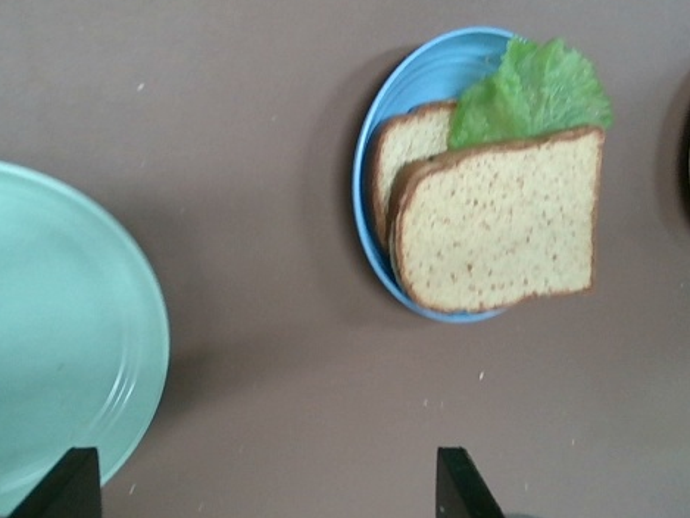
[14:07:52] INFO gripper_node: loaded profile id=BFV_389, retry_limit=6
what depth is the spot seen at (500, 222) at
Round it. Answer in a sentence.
From the lens, the spot seen at (500, 222) is about 37 cm away.
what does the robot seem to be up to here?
it looks like it's handling sandwich ingredients, maybe to make a sandwich or move it between plates.
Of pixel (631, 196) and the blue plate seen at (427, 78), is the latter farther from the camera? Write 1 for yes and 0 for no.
0
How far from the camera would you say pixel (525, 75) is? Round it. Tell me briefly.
The z-distance from the camera to pixel (525, 75) is 37 cm.
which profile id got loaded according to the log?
the loaded profile id was BFV_389.
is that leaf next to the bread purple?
no, it's green
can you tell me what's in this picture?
a brownish-grey surface seen from above, with bread slices and a lettuce leaf on a blue dish, an empty mint-green plate to the left, and dark gripper tips at the bottom edge.
